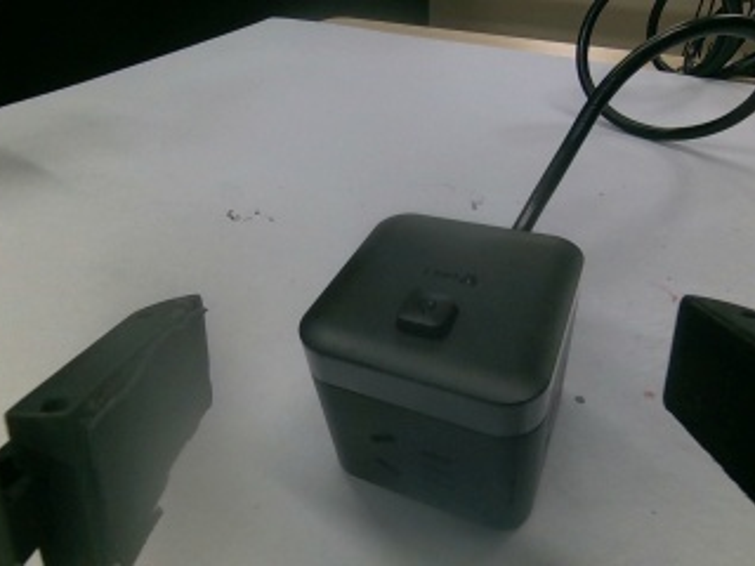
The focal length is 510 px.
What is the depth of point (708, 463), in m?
0.144
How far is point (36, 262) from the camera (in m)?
0.260
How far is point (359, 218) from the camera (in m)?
0.259
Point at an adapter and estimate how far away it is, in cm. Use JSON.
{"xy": [435, 324], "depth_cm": 11.4}
